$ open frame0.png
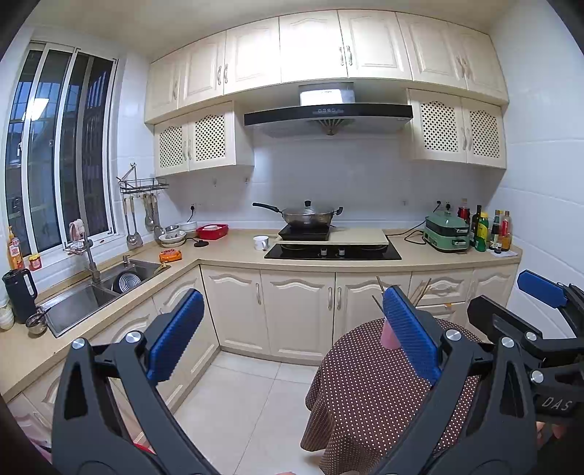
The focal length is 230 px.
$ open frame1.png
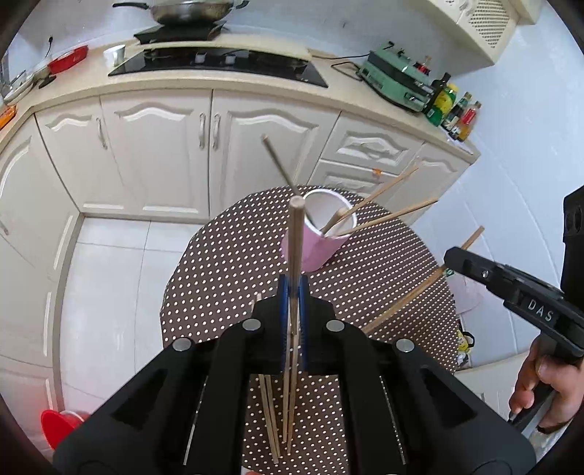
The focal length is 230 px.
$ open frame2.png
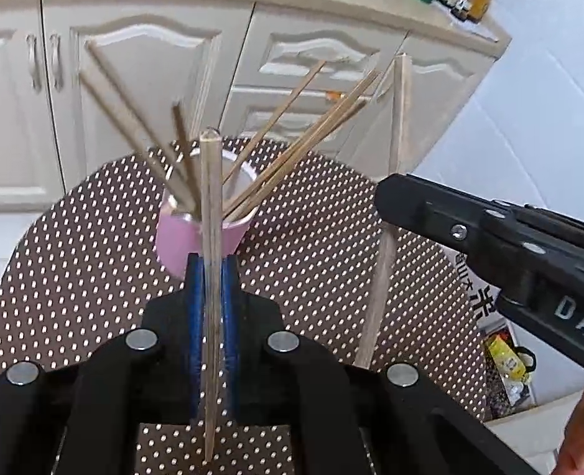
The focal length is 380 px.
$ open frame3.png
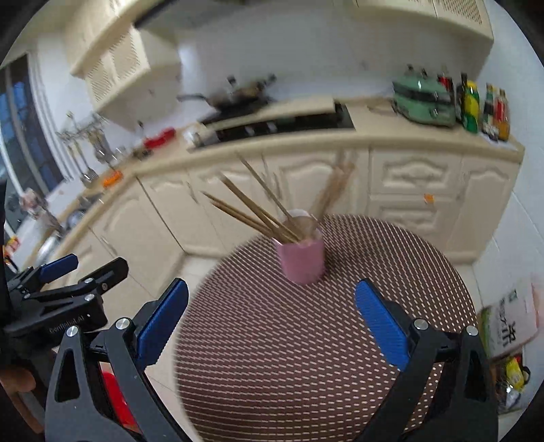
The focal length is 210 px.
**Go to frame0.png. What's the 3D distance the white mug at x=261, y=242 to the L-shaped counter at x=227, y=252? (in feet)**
0.7 ft

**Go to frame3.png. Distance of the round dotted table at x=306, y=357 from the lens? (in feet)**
0.9 ft

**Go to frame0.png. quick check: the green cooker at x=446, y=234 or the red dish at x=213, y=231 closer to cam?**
the green cooker

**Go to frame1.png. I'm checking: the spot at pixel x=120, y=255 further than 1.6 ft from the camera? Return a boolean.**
true

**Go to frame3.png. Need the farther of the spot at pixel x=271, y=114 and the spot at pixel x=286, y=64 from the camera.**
the spot at pixel x=286, y=64

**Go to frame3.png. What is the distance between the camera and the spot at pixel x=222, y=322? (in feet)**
1.1 ft

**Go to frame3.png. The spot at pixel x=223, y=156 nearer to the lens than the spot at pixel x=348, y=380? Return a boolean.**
false

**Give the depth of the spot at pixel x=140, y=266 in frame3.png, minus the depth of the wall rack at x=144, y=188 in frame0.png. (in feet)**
-1.0 ft

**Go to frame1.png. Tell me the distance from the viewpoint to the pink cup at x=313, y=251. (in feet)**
1.0 ft

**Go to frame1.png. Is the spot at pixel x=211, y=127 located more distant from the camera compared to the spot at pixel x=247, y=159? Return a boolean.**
false

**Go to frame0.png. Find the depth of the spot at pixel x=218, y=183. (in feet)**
5.7 ft

